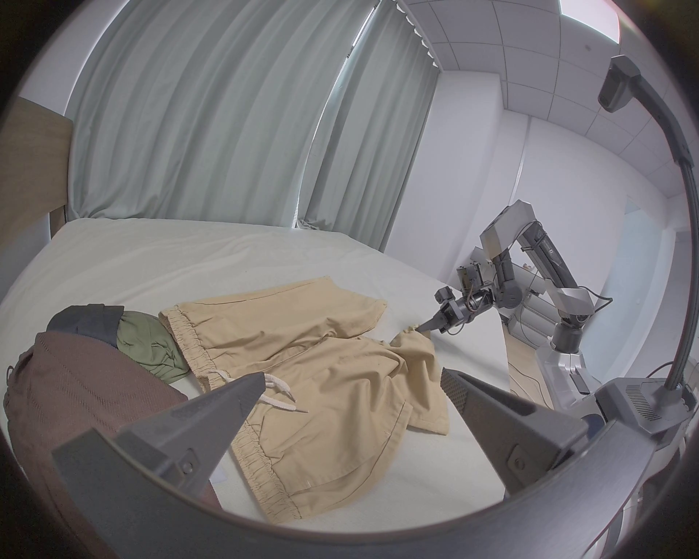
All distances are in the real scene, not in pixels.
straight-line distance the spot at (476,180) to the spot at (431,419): 239.6 cm
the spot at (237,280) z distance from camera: 44.7 cm
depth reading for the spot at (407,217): 218.1 cm
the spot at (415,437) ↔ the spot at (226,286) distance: 48.6 cm
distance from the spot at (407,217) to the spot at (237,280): 214.1 cm
